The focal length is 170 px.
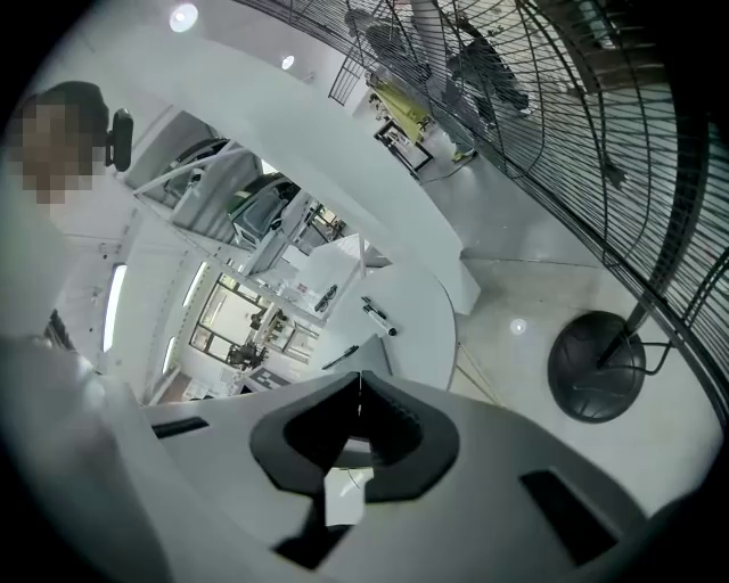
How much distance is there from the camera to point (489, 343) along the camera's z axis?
72.8cm

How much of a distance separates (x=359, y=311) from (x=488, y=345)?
700 millimetres

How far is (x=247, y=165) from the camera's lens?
78.8 cm

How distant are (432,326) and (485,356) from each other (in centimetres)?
68.8

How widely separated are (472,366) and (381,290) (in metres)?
0.67

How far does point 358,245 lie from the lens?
101.9 cm

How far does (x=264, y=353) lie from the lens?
403.1cm

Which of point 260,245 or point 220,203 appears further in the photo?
point 220,203

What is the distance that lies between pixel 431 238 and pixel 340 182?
1.367 feet

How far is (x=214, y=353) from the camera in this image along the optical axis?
3754 millimetres

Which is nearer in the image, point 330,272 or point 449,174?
point 330,272

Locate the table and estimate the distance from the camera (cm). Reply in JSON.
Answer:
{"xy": [428, 301], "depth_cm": 31.0}

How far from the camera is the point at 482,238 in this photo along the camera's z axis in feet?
2.48

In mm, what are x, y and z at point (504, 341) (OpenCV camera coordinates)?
(652, 250, 678)

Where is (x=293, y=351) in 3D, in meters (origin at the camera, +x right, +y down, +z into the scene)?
(-0.972, 0.827, 2.106)

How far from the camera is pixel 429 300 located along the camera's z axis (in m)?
0.31

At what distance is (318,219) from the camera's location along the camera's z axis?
3.47 meters

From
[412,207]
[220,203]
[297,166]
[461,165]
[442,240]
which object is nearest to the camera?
[297,166]
